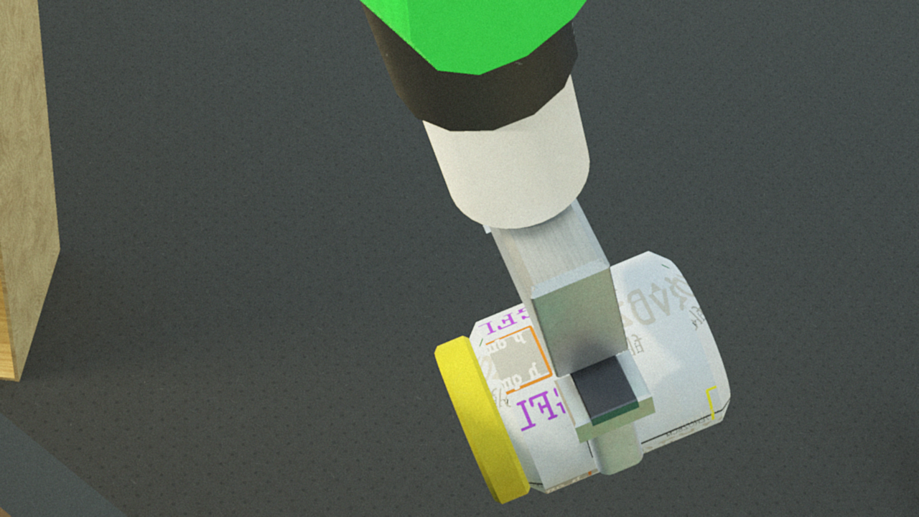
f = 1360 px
Input: depth from camera for the jar located at <530, 407>
[a] 94 centimetres
[b] 51 centimetres
[c] 173 centimetres
[d] 318 centimetres
Output: b
Input: which of point <180, 132> and point <26, 309> does the camera see from farther away
[a] point <26, 309>
[b] point <180, 132>
Output: b
Input: How far away from the viewer does point <204, 486> sit?
[a] 469 centimetres
[b] 101 centimetres
[c] 281 centimetres
[d] 169 centimetres
Output: d
Input: Check whether the distance from the camera to point <619, 454> exceeds 25 centimetres.
[a] Yes
[b] No
Output: a
